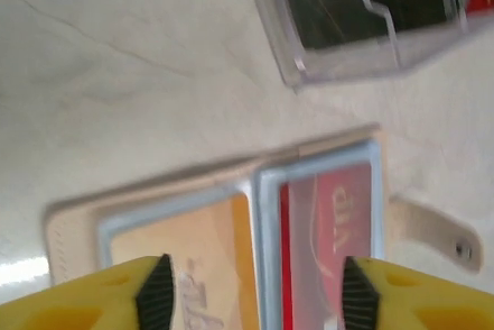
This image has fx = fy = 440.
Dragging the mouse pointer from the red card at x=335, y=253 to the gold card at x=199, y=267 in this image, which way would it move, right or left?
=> left
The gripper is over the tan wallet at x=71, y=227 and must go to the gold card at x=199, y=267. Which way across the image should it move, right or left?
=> right
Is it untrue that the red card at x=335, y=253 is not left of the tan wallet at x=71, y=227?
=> no
